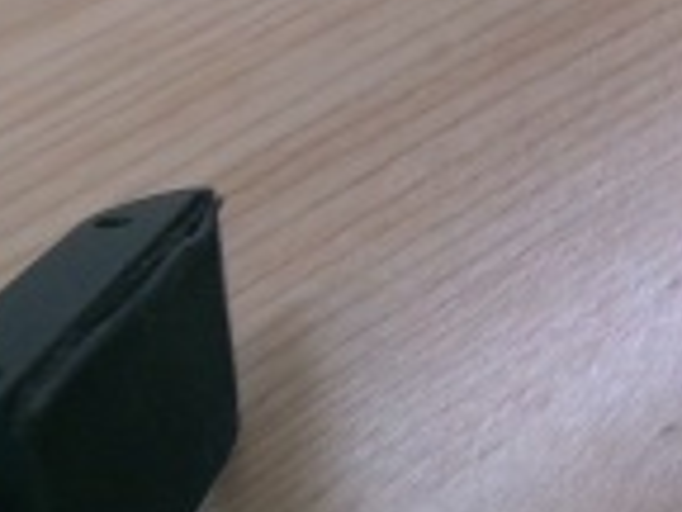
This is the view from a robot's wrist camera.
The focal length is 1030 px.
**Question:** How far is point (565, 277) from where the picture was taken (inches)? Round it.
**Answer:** Its depth is about 4 in.

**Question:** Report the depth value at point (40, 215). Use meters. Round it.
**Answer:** Somewhere near 0.13 m.

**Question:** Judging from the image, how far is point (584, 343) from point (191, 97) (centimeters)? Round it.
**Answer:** Roughly 6 cm in a straight line.

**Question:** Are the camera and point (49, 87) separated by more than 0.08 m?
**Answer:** yes

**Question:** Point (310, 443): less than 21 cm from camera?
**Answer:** yes

